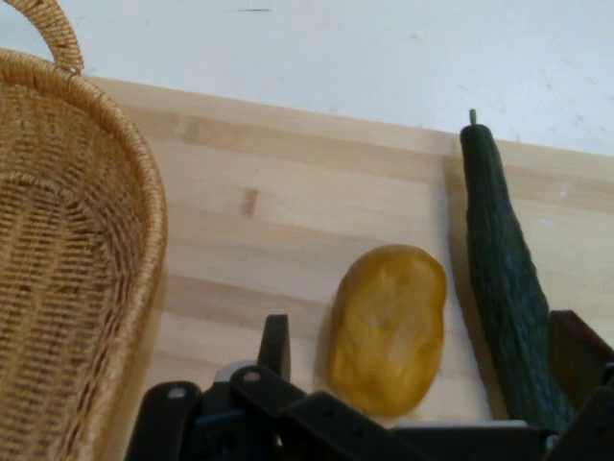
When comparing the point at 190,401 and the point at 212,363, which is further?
the point at 212,363

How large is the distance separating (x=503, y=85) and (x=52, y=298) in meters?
0.336

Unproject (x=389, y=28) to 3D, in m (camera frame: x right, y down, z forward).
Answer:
(0.064, -0.157, 0.453)

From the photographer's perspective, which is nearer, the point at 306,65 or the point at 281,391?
the point at 281,391

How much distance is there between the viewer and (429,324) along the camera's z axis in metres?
0.287

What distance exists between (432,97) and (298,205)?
0.132 m

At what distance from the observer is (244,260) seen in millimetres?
359

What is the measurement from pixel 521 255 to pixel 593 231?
7.6 centimetres

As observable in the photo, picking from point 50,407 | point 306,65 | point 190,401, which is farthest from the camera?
point 306,65

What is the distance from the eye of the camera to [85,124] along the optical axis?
34.8 cm

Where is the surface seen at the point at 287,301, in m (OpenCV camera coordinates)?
(-0.012, 0.043, 0.346)

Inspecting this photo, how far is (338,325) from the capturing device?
0.293 meters

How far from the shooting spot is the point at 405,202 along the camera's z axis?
37.5 cm

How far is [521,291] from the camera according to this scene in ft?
1.008

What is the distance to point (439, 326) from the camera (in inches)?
11.49

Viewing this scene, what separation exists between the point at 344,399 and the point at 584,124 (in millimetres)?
264

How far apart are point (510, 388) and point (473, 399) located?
2.8 cm

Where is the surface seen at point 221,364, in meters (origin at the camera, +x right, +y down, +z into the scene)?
(-0.049, 0.076, 0.330)

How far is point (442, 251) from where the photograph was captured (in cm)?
35.9

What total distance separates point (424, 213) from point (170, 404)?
27.8cm

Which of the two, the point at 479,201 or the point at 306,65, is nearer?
the point at 479,201

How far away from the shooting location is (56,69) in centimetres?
33.5

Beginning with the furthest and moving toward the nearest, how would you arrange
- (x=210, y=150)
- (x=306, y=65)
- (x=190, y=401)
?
(x=306, y=65) > (x=210, y=150) > (x=190, y=401)
